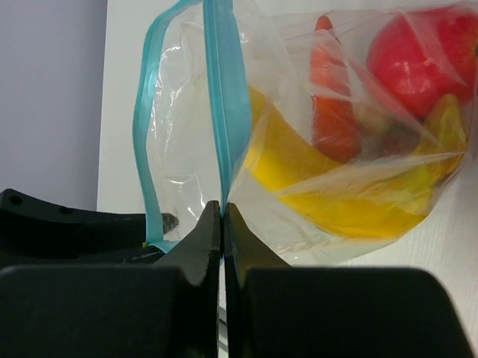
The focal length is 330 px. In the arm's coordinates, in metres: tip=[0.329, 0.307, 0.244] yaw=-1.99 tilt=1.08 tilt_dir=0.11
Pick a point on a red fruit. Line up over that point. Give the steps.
Red fruit: at (429, 54)
Going straight down, the gripper lands at: (345, 191)
Error right in the picture ≈ 0.050 m
Error up in the picture ≈ 0.100 m
Picture right, in the arm's axes = (cos(yaw), sin(yaw)) = (cos(-1.99), sin(-1.99)) = (-0.407, -0.913)
Picture up, in the arm's axes = (-sin(yaw), cos(yaw)) = (0.913, -0.407)
Move = error right × picture right + error up × picture up = 0.050 × (-0.407, -0.913) + 0.100 × (0.913, -0.407) = (0.071, -0.086) m
Goal = tip + move = (0.329, 0.307) + (0.071, -0.086) = (0.400, 0.221) m
Length of the move = √(0.071² + (-0.086)²) = 0.112 m
Lined up before the move (within 0.02 m)? 0.112 ≥ 0.02, so no
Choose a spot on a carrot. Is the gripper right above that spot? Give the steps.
Carrot: at (334, 126)
Going straight down, the gripper lands at: (345, 191)
Error right in the picture ≈ -0.017 m
Error up in the picture ≈ 0.051 m
Picture right, in the arm's axes = (cos(yaw), sin(yaw)) = (cos(-1.99), sin(-1.99)) = (-0.407, -0.913)
Picture up, in the arm's axes = (-sin(yaw), cos(yaw)) = (0.913, -0.407)
Move = error right × picture right + error up × picture up = -0.017 × (-0.407, -0.913) + 0.051 × (0.913, -0.407) = (0.053, -0.005) m
Goal = tip + move = (0.329, 0.307) + (0.053, -0.005) = (0.382, 0.302) m
Length of the move = √(0.053² + (-0.005)²) = 0.053 m
Lined up (within 0.02 m)? 0.053 ≥ 0.02, so no
